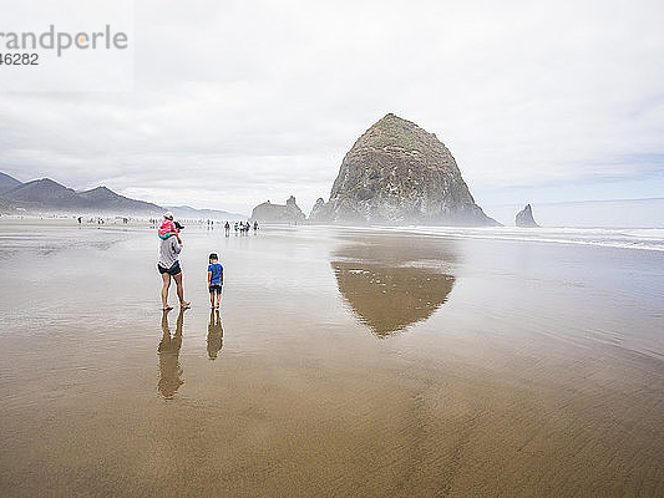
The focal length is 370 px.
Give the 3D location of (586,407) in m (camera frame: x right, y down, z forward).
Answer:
(3.05, 1.91, 4.53)

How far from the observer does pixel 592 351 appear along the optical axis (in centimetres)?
650

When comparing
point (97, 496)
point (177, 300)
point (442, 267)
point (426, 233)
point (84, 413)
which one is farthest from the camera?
point (426, 233)

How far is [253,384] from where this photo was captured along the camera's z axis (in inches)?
187

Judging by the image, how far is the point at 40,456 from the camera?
3164mm

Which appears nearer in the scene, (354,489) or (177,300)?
(354,489)

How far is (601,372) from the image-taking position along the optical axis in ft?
18.3

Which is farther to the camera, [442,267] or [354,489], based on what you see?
[442,267]

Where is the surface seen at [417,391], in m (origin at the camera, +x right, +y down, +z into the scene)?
(1.10, 1.83, 4.74)

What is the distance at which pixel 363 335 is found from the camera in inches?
274

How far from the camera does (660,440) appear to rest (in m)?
3.89

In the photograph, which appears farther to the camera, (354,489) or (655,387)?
(655,387)

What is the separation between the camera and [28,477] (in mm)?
2907

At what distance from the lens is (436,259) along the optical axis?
20.6 m

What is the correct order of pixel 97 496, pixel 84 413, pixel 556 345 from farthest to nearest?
pixel 556 345
pixel 84 413
pixel 97 496

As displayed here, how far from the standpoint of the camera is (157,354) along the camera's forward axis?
5635 mm

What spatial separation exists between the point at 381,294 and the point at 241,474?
8.01 metres

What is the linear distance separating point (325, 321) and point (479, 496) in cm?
498

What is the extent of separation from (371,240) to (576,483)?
1346 inches

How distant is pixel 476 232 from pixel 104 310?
64337 mm

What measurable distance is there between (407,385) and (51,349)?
5.43m

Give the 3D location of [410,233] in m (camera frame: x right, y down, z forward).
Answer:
(12.17, -2.37, 57.75)

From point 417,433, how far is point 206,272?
38.7ft
